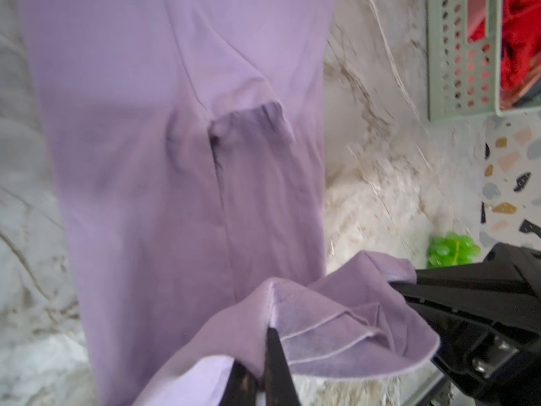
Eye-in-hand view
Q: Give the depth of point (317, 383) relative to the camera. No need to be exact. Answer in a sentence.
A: Seen from the camera, point (317, 383) lies at a depth of 0.28 m.
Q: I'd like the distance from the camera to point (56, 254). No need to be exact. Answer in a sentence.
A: From the lens, point (56, 254) is about 0.14 m away.
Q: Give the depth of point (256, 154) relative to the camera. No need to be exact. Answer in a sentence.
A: The distance between the lens and point (256, 154) is 0.21 m.
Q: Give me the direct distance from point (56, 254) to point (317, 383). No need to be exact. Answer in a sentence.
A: A string stretched from point (56, 254) to point (317, 383) would measure 0.30 m.
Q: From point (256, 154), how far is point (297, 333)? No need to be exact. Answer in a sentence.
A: The vector from point (256, 154) to point (297, 333) has a length of 0.15 m.
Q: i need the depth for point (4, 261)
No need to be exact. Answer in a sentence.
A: From the lens, point (4, 261) is about 0.13 m away.
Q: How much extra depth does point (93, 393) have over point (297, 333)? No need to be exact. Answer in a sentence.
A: The depth of point (93, 393) minus the depth of point (297, 333) comes out to 0.05 m.
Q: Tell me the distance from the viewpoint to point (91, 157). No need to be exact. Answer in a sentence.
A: In camera coordinates, point (91, 157) has a depth of 0.15 m.
